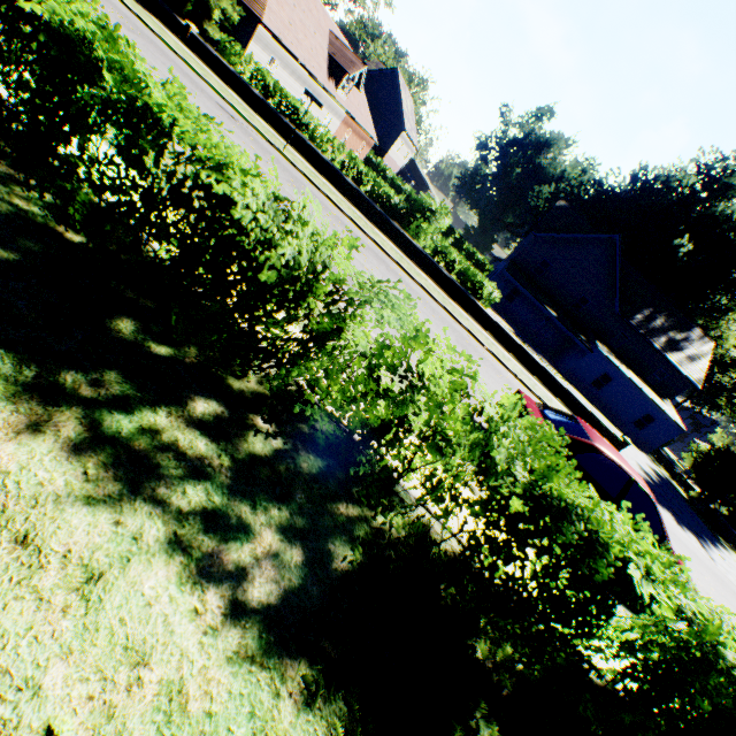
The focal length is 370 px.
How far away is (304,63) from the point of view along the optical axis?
84.5 feet

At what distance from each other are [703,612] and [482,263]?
204 feet

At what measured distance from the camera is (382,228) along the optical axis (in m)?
18.6

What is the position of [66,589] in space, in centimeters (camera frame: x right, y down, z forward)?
(-159, 117, 194)

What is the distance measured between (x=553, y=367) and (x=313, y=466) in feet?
105

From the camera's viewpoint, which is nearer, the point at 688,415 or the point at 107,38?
the point at 107,38

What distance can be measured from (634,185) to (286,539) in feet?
205

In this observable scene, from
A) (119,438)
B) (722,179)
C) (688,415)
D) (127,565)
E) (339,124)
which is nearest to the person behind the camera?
(127,565)

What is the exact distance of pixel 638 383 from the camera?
31.6 metres

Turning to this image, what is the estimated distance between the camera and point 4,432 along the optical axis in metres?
2.24

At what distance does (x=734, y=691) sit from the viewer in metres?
3.09

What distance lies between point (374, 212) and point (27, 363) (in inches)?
704

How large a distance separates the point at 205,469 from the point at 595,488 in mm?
6486

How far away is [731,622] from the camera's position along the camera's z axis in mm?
3773

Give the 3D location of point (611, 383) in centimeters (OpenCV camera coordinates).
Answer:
(2083, 133, 3152)

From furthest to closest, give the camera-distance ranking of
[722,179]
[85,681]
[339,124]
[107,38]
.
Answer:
1. [722,179]
2. [339,124]
3. [107,38]
4. [85,681]

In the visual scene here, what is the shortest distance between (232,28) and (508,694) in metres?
30.7

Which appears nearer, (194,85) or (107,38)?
(107,38)

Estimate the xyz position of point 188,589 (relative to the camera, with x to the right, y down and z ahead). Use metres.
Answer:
(-1.13, 1.39, 2.31)

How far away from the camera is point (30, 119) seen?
3.33m

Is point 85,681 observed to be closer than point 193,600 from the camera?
Yes

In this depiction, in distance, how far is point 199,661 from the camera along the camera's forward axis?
6.88 feet

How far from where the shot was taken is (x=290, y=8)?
24.3 metres
